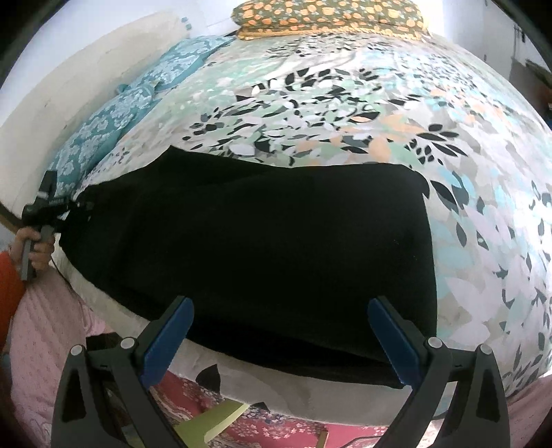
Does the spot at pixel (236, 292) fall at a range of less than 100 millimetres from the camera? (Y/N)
N.
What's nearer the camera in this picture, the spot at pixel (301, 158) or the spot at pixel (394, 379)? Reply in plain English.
The spot at pixel (394, 379) sits closer.
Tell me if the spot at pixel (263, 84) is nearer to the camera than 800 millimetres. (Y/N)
Y.
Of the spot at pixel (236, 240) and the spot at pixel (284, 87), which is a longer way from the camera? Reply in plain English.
The spot at pixel (284, 87) sits farther back.
